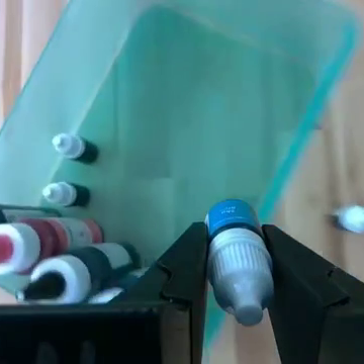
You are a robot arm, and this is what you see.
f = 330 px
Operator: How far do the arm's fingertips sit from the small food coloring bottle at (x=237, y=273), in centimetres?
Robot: Approx. 3.1 cm.
